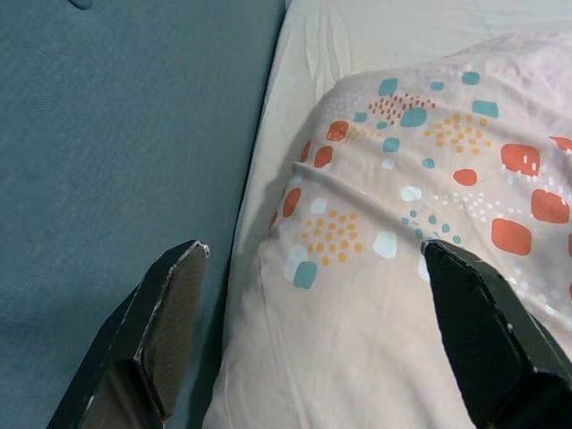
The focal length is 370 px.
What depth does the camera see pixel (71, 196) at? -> 20.2 cm
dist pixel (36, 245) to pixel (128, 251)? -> 7.9 cm
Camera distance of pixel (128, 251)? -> 25.8 cm
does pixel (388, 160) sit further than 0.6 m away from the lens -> No
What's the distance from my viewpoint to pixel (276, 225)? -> 34.4 cm
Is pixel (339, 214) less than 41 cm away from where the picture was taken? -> Yes
